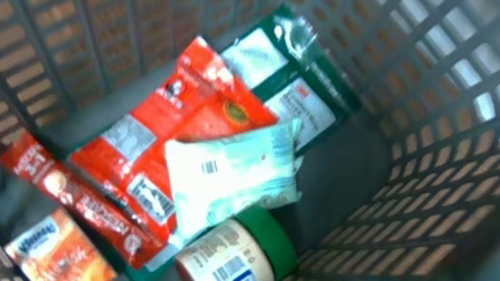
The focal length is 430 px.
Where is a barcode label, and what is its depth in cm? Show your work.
Position in the image: (158, 206)
Edges: (133, 180), (168, 216)
Size in the image = sqrt((168 - 133)^2 + (216 - 180)^2) = 50 px
True size ≈ 4.2 cm
Depth = focal length * true size / size in the image = 430 * 4.2 / 50 = 36.1 cm
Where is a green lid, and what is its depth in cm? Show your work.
Position in the image: (257, 221)
Edges: (248, 208), (290, 271)
Size in the image = sqrt((290 - 248)^2 + (271 - 208)^2) = 76 px
True size ≈ 6.4 cm
Depth = focal length * true size / size in the image = 430 * 6.4 / 76 = 36.2 cm
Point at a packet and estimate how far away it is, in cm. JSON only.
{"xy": [55, 255], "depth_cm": 33.5}
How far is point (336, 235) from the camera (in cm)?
39.0
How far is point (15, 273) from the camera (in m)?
0.330
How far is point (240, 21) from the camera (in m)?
0.429
